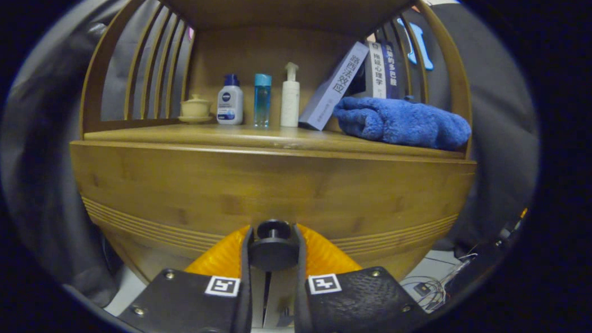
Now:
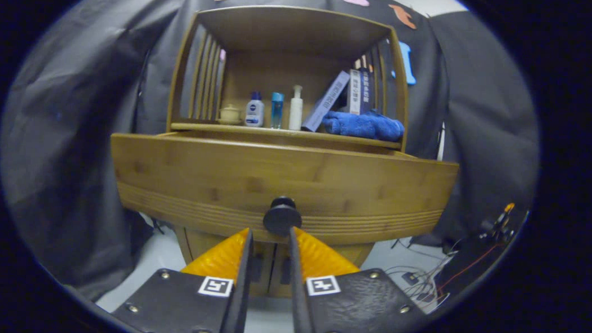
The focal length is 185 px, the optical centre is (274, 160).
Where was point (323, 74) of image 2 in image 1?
[328, 51]
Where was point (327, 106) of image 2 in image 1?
[339, 91]
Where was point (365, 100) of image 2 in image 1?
[393, 83]
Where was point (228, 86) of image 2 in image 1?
[196, 72]
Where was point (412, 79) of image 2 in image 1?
[429, 64]
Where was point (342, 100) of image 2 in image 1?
[359, 83]
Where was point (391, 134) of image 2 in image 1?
[459, 138]
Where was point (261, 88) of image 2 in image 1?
[240, 71]
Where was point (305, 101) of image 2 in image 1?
[302, 86]
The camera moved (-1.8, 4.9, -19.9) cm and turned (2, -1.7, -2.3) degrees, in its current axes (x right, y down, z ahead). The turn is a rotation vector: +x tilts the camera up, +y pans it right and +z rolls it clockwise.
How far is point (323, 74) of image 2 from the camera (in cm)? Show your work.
Match in image 1: (328, 51)
Lens distortion: too large to triangulate
Depth: about 63.9 cm
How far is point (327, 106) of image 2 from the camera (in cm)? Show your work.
Match in image 1: (339, 91)
Lens distortion: too large to triangulate
Depth: about 51.2 cm
